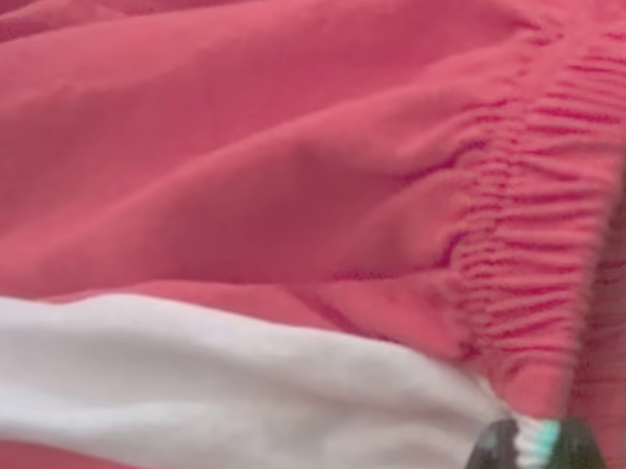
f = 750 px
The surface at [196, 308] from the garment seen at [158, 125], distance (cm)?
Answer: 4.7 cm
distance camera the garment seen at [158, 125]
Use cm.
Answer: 15.9 cm
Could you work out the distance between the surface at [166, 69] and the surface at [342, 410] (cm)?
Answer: 7.8 cm
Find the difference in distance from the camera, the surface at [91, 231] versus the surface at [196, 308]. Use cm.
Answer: 2.1 cm
